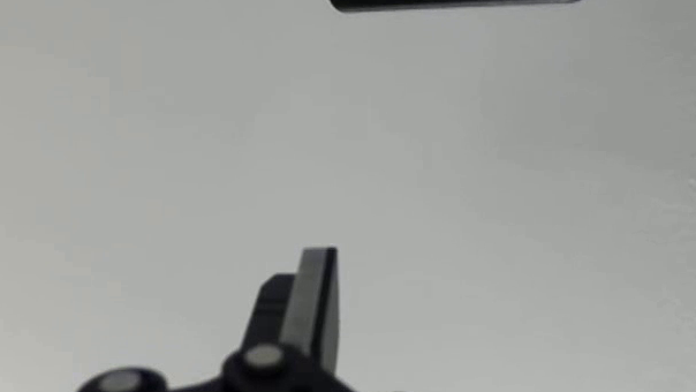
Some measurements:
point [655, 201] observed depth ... 159mm
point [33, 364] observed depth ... 580mm
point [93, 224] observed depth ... 501mm
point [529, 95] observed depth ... 176mm
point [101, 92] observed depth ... 466mm
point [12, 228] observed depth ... 557mm
